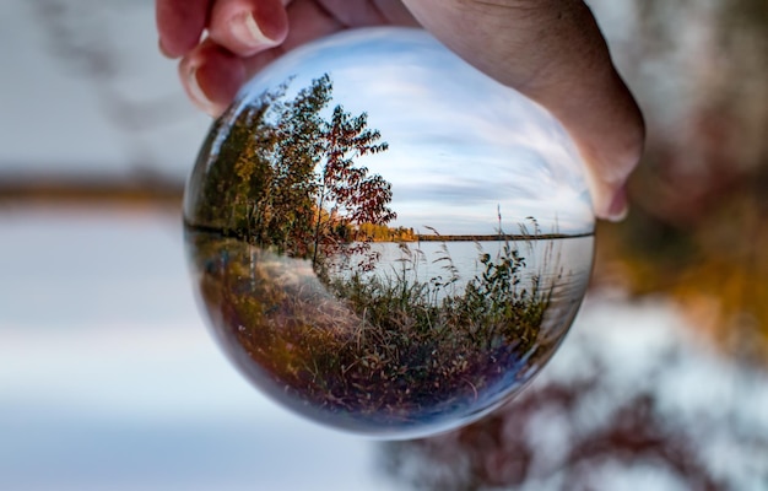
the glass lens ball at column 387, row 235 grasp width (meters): 0.079
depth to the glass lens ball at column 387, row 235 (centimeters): 24.3
